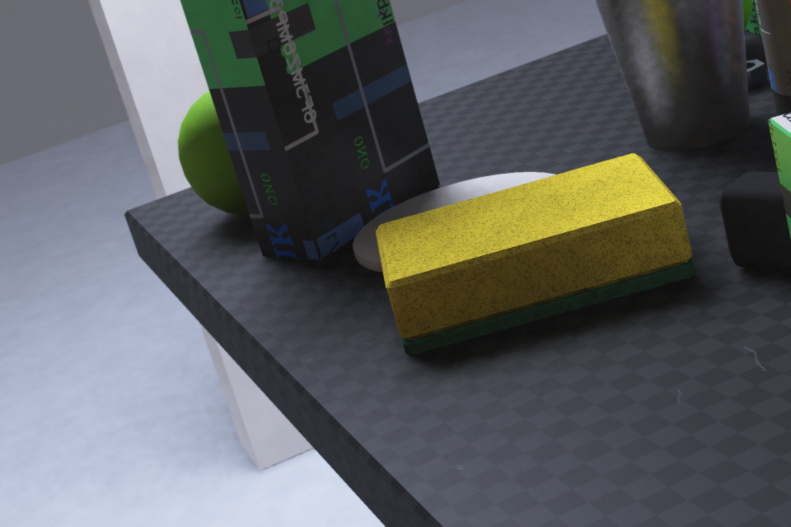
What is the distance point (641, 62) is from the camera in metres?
0.665

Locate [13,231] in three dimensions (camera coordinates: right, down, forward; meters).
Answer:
(-1.034, -0.086, 4.025)

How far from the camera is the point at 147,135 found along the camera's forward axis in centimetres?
208.3

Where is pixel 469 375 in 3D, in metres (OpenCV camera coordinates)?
(0.026, 0.039, 0.515)

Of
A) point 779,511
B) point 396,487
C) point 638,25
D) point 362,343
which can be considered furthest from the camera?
point 638,25

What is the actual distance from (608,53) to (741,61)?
21.4 centimetres

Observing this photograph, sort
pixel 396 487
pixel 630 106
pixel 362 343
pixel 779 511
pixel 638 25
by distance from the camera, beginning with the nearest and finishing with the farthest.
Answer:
pixel 779 511
pixel 396 487
pixel 362 343
pixel 638 25
pixel 630 106

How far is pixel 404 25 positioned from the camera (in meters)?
5.223

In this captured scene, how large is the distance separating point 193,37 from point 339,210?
102 mm

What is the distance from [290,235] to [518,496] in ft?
0.897

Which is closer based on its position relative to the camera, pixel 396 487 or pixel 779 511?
pixel 779 511

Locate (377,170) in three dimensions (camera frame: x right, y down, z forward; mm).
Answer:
(-8, -44, 696)

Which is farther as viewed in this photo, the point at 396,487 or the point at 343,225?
the point at 343,225

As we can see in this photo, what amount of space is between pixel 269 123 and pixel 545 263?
0.566 feet

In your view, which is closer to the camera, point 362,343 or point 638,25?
point 362,343

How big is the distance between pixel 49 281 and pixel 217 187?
2.860 metres

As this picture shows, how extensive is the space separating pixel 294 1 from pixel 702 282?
0.230m

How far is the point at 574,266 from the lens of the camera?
53.6 centimetres

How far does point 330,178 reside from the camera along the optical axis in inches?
26.55

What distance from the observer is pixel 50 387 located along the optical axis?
2847 millimetres

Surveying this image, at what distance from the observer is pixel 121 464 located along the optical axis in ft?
7.976

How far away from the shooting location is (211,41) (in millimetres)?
654

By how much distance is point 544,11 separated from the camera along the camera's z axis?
4.812 meters
